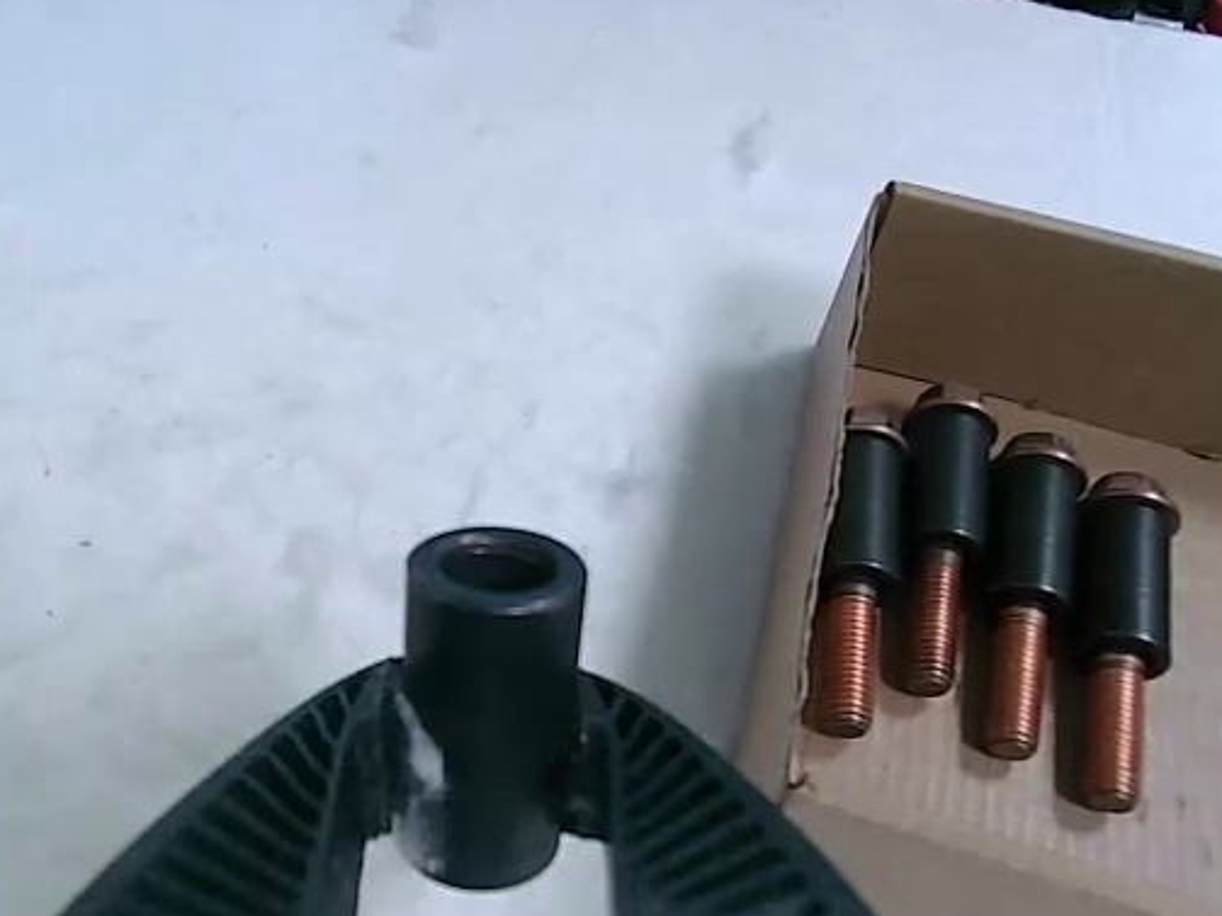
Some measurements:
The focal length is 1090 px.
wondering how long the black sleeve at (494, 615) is approximately 42 mm
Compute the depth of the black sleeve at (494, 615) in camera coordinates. approximately 115 mm
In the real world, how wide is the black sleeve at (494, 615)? approximately 21 mm
